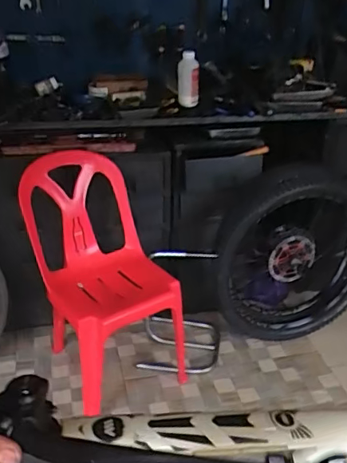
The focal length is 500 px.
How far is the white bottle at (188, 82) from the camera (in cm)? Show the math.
Opposite edges: (188, 50), (188, 108)
Physical span ≈ 20.2 cm
Apparent span = 108 − 50 = 58 px
Depth = focal length × physical span / apparent span = 500 × 20.2 / 58 = 174.1 cm
